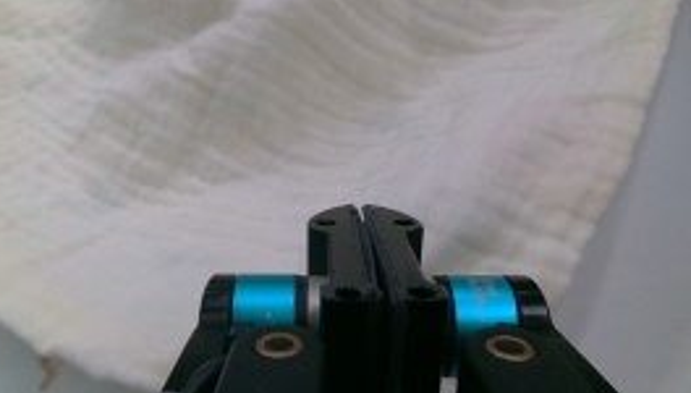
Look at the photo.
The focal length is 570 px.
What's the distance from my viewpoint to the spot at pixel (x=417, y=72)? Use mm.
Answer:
208 millimetres.
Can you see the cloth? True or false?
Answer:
True.
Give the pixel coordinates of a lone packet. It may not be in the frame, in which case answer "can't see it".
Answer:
can't see it
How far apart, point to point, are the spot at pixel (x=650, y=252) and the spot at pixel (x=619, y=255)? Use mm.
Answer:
9 millimetres.
